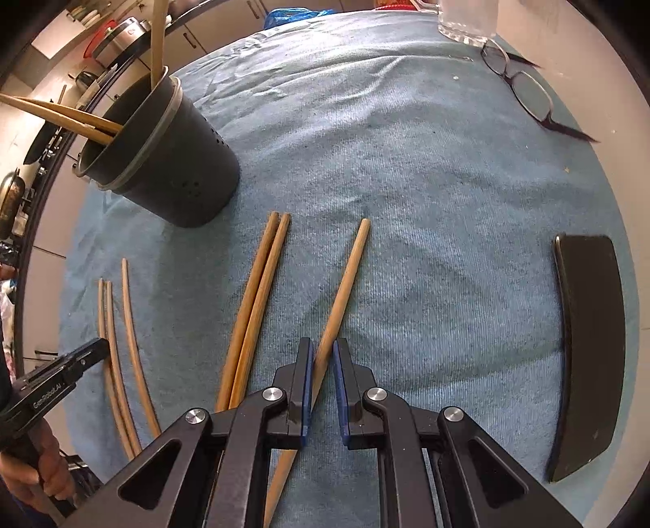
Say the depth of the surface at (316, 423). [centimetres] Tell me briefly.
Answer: The surface at (316, 423) is at a depth of 12.0 centimetres.
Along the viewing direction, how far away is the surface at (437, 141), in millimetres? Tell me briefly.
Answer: Looking through the camera, the surface at (437, 141) is about 137 millimetres away.
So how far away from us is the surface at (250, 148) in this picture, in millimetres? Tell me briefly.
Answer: In camera coordinates, the surface at (250, 148) has a depth of 174 millimetres.
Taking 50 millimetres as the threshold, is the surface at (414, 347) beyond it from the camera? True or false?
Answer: True.
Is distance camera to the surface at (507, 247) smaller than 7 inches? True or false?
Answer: True.
